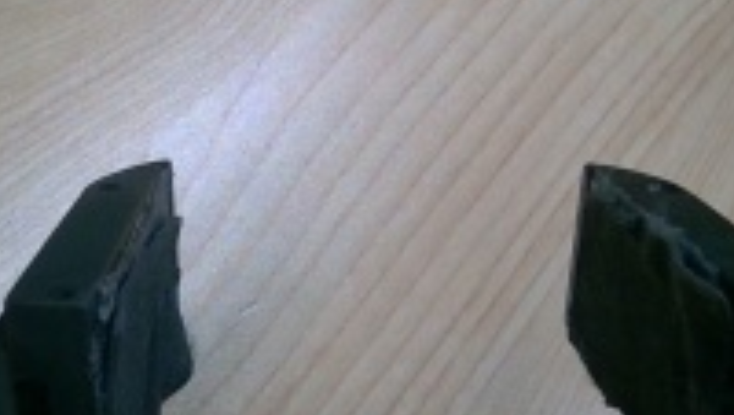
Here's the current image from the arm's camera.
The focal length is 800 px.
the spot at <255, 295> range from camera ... 14.8 cm
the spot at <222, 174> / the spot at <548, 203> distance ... 7.2 cm
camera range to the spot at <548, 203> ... 17.9 cm
